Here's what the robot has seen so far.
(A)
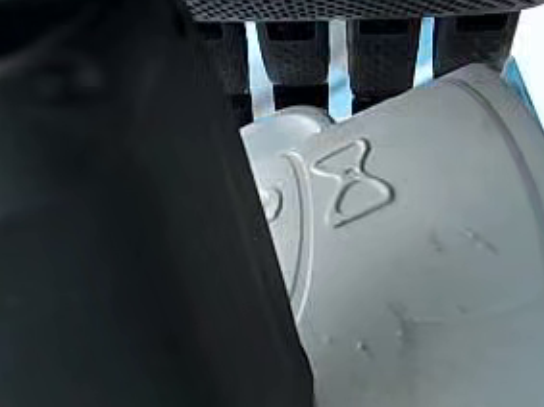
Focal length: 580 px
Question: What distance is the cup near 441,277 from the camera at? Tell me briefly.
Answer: I'd say 9.5 centimeters.

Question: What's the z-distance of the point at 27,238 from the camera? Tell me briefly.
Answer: Roughly 4.9 centimeters from the viewpoint.

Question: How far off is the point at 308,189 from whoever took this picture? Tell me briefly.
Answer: It's 10.9 centimeters away.

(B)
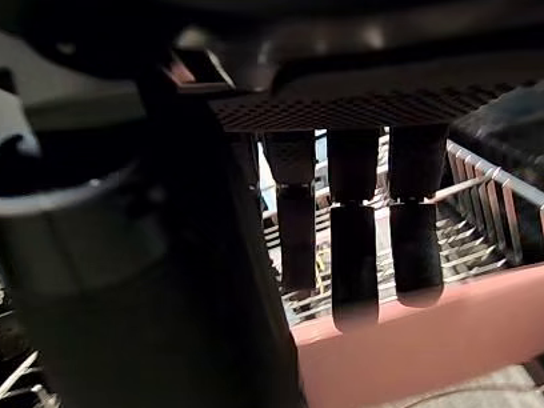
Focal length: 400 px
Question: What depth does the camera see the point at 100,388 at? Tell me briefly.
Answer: It's roughly 5.7 centimeters from the lens.

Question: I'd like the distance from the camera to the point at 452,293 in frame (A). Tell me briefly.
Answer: 9.4 centimeters.

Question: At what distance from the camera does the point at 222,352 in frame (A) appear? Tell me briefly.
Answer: 6.1 centimeters, roughly.

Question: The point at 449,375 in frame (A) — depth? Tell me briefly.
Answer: About 9.1 centimeters.

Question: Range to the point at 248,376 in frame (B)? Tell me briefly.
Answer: Maybe 6.1 centimeters.

